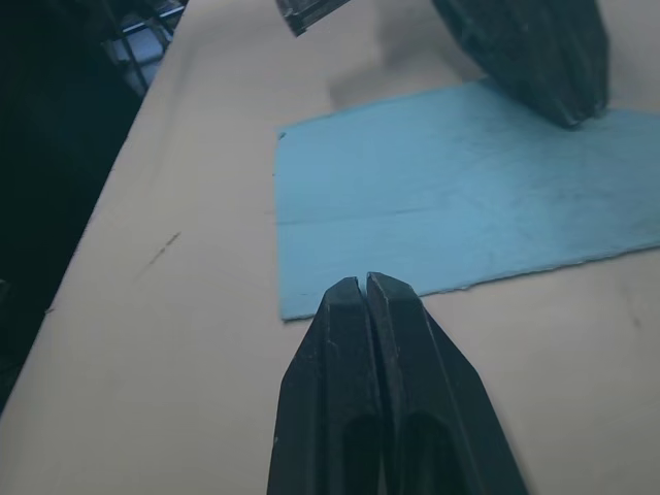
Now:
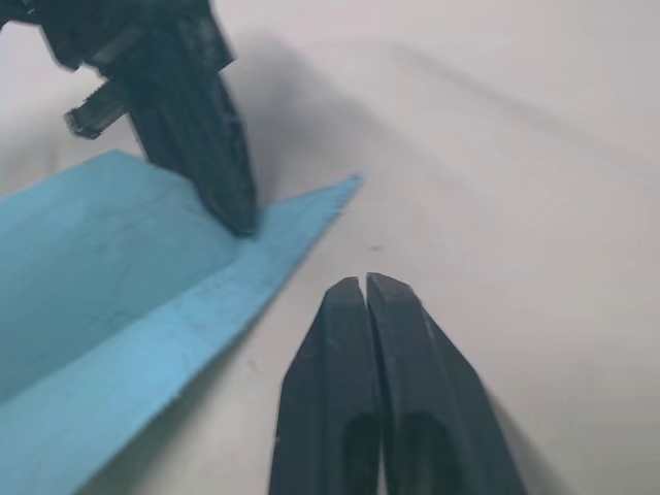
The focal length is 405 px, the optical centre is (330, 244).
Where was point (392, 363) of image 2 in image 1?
on the gripper
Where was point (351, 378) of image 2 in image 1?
on the gripper
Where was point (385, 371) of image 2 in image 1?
on the gripper
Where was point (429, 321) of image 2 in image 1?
on the gripper
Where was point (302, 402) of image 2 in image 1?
on the gripper
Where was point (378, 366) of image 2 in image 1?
on the gripper
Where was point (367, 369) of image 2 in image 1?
on the gripper
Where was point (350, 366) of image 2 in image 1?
on the gripper
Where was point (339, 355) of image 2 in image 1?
on the gripper
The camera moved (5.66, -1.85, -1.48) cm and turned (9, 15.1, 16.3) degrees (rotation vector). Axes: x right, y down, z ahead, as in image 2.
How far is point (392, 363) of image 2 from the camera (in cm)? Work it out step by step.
Same point in image 1: it moves with the camera, so can't triangulate
Estimated depth ≈ 6.4 cm
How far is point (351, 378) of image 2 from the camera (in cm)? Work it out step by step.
Same point in image 1: it moves with the camera, so can't triangulate
Estimated depth ≈ 6.2 cm
